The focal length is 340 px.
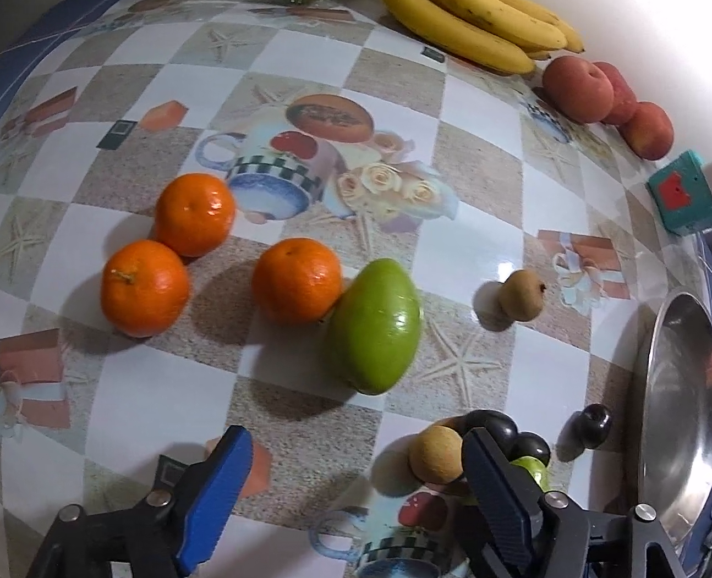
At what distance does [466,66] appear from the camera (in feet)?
0.769

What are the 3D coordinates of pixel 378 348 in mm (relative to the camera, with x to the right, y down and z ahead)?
(8, 21, 116)

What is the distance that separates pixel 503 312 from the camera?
170 mm

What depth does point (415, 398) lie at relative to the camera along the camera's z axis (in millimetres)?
147

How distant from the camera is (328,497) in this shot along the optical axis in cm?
12.4

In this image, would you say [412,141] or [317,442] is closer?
[317,442]

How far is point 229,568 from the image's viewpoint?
0.103 m

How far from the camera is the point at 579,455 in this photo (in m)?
0.156

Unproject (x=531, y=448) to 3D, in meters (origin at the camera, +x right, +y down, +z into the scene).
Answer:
(0.086, 0.074, 0.134)

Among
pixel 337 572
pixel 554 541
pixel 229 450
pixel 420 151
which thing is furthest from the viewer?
pixel 420 151

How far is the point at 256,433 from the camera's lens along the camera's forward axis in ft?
0.420

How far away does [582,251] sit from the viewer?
200 millimetres

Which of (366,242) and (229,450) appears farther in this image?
(366,242)

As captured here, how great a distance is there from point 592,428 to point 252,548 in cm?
18.7

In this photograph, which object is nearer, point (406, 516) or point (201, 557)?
point (201, 557)

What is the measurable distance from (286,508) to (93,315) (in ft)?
0.419

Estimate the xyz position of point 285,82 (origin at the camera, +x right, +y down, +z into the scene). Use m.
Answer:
(-0.044, -0.136, 0.187)

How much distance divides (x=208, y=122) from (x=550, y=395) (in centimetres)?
25.2

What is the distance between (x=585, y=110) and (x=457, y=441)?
0.311m

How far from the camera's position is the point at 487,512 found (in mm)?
77

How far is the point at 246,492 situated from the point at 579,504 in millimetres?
199

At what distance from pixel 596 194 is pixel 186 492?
0.322m

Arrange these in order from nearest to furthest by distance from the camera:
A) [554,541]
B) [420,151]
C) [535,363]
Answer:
1. [554,541]
2. [535,363]
3. [420,151]
